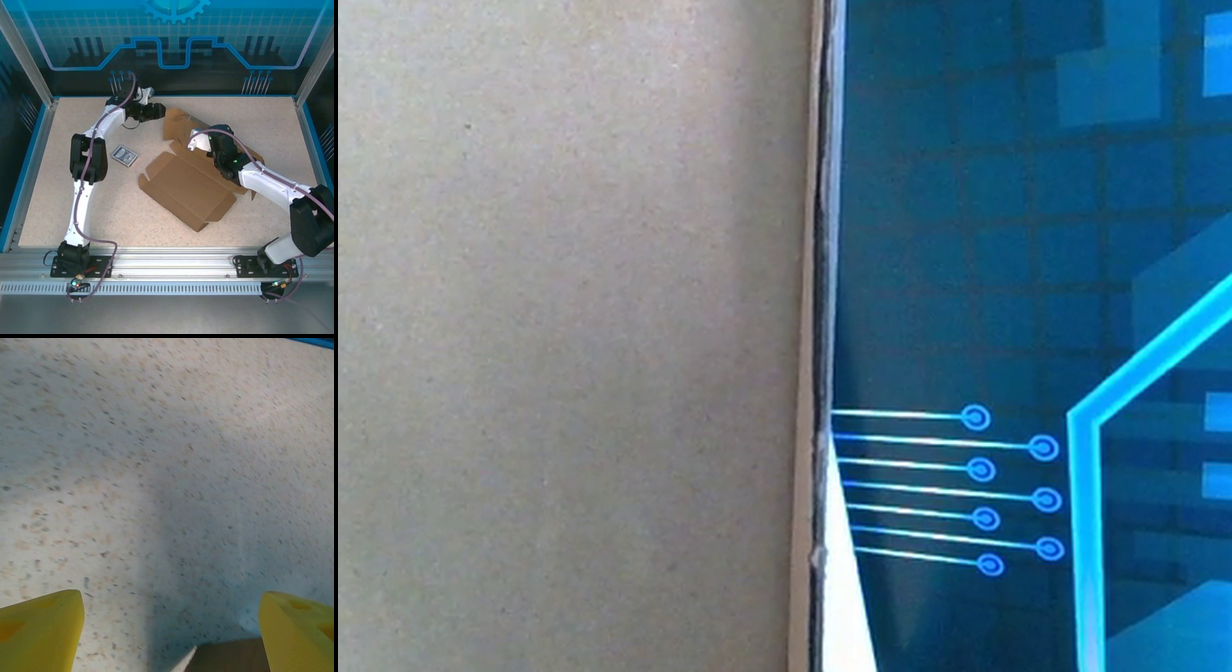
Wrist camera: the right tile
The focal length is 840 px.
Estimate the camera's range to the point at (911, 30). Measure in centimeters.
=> 42.6 centimeters
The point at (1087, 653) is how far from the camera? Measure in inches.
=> 21.0 inches
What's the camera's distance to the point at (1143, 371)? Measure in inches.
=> 17.5 inches
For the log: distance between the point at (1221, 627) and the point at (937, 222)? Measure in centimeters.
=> 29.6 centimeters
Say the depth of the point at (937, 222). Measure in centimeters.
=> 46.1 centimeters
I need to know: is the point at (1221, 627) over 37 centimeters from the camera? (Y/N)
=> Y
